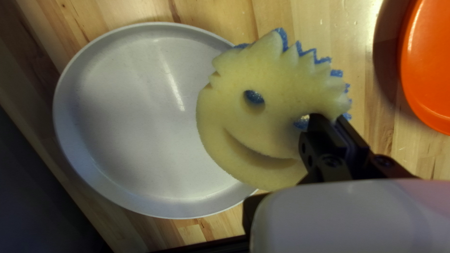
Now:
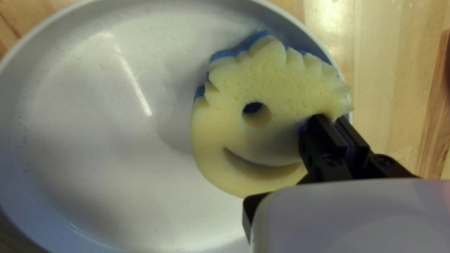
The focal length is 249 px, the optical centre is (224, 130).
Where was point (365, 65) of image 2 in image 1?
hidden
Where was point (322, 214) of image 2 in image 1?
on the gripper
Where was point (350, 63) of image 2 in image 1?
hidden
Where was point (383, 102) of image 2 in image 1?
hidden
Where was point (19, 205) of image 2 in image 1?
[68, 144]
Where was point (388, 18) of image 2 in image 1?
[320, 34]
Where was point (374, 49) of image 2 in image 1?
hidden
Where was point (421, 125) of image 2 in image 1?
[362, 118]
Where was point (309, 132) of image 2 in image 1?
on the gripper
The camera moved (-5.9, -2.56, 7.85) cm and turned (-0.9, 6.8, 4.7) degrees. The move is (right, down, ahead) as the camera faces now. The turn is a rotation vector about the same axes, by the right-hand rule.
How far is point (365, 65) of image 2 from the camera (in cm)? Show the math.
Same point in image 1: hidden, so can't triangulate
Estimated depth ≈ 18.9 cm
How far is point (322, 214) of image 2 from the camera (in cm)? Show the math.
Same point in image 1: it moves with the camera, so can't triangulate
Estimated depth ≈ 6.9 cm
